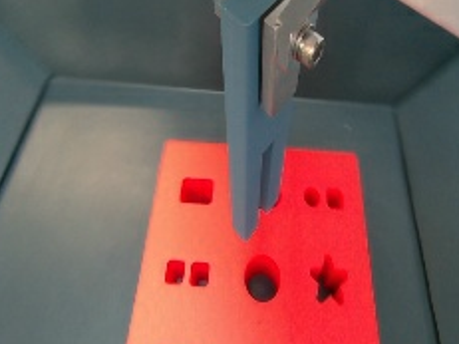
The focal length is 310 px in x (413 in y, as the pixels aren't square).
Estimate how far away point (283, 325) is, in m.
0.288
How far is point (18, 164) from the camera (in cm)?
41.9
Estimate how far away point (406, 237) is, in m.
0.377
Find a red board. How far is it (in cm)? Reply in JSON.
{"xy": [305, 265], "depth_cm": 31.2}
